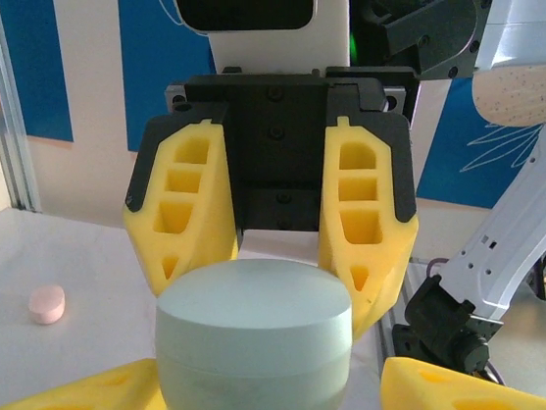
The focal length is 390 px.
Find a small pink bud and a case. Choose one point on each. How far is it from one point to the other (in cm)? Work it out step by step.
Small pink bud: at (47, 304), depth ~ 50.5 cm
Case: at (253, 343), depth ~ 6.0 cm
Difference in the image plane ~ 29.9 cm
Depth difference = 50.5 - 6.0 = 44.5 cm
Distance = sqrt(difference in the image plane**2 + depth difference**2) = sqrt(29.9**2 + 44.5**2) = 53.6 cm
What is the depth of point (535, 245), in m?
0.364
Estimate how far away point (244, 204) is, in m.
0.165
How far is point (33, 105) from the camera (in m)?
0.716
